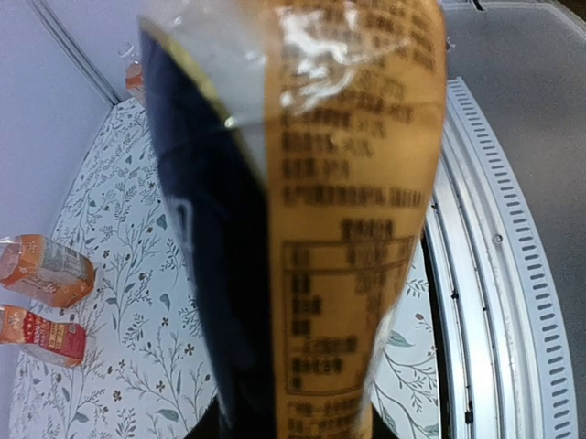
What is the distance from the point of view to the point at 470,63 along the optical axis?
0.431 metres

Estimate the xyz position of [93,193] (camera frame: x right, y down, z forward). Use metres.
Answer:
(-0.412, -0.047, 0.567)

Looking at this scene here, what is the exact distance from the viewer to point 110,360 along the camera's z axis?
0.350 metres

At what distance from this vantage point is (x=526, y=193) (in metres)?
0.294

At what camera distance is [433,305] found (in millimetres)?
276

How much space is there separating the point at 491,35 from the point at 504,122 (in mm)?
269

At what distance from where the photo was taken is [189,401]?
29.4 cm

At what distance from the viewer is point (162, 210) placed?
1.516 ft

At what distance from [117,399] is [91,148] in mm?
632

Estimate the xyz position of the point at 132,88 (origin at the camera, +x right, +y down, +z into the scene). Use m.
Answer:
(-0.291, -0.235, 0.494)

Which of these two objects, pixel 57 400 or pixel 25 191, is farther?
pixel 25 191

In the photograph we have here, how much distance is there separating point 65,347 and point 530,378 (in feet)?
1.788

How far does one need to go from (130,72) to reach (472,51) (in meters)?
0.625

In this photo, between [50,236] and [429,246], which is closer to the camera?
[429,246]

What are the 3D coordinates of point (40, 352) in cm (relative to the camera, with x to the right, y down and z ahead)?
(-32.8, 18.0, 29.2)

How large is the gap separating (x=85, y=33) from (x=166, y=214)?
0.641 m

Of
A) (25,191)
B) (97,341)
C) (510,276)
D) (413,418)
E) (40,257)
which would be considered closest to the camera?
(413,418)

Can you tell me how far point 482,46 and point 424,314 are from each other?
50.2 cm

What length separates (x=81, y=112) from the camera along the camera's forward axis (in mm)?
700

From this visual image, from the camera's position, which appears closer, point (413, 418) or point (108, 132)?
point (413, 418)

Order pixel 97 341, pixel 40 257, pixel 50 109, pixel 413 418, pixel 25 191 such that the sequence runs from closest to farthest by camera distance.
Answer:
pixel 413 418 → pixel 40 257 → pixel 97 341 → pixel 25 191 → pixel 50 109

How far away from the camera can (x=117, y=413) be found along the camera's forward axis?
1.000 feet

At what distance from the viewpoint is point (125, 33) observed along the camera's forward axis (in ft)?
2.124
